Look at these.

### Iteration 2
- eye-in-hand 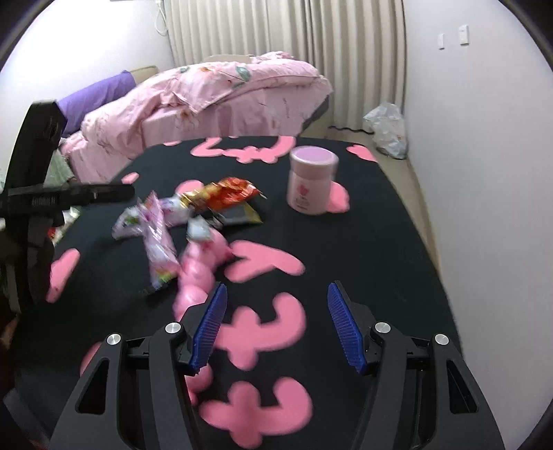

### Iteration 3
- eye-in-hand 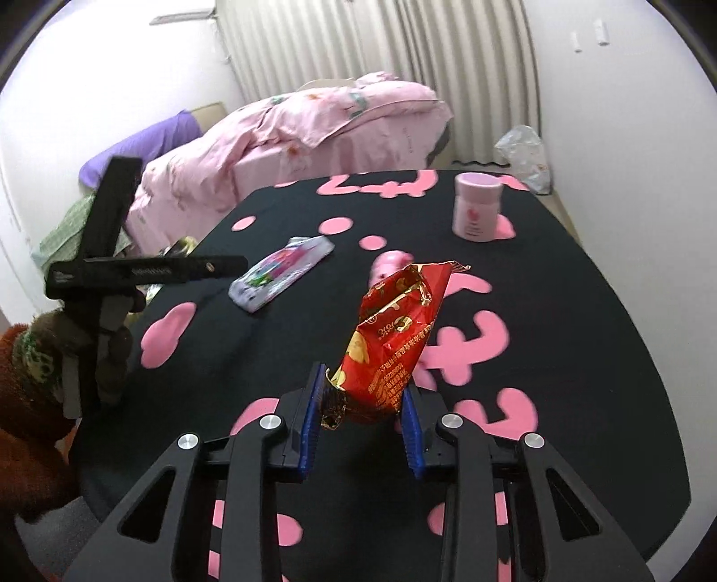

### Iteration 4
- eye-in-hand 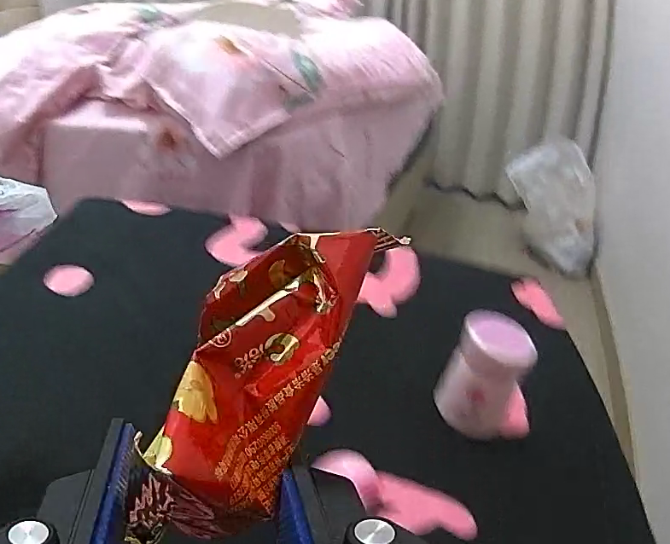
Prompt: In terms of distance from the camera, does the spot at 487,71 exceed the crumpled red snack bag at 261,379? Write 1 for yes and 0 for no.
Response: 1

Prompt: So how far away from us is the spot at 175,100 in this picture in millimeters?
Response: Around 593 mm.

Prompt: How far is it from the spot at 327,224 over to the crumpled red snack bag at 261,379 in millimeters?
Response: Around 615 mm.

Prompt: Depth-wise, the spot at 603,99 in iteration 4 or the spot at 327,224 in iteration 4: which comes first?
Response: The spot at 327,224 in iteration 4.

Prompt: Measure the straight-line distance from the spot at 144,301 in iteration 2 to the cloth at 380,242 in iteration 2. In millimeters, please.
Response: Around 246 mm.

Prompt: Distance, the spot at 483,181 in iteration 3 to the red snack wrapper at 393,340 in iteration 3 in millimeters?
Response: Around 235 mm.

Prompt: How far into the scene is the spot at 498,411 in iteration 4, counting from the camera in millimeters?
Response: Around 343 mm.

